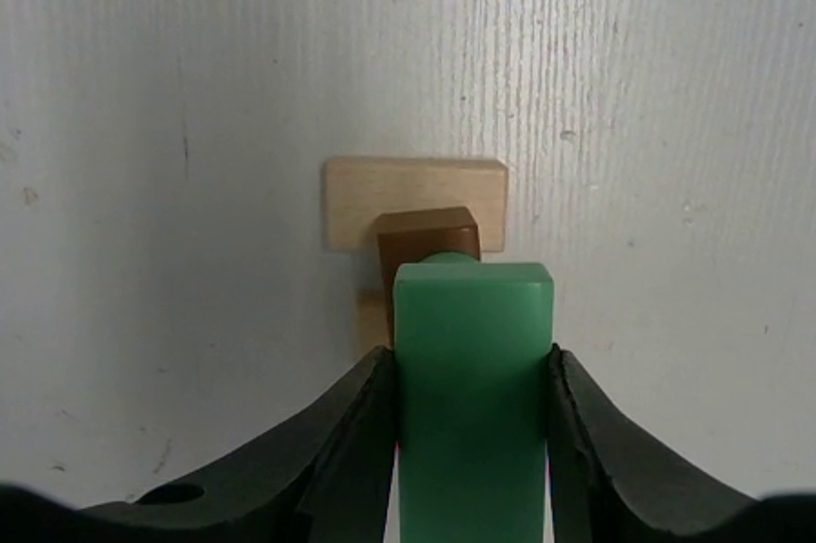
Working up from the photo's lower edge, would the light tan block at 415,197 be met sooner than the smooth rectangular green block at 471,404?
no

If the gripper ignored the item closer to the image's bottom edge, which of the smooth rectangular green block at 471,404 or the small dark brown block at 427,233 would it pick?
the small dark brown block

